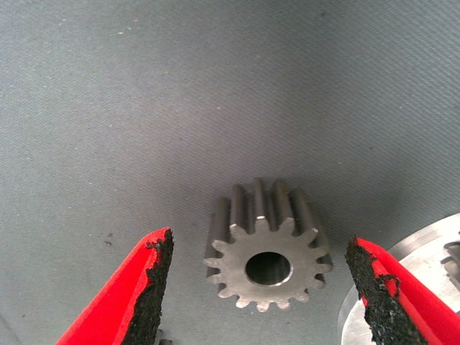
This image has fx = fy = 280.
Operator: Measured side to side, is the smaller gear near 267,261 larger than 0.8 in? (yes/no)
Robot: Yes.
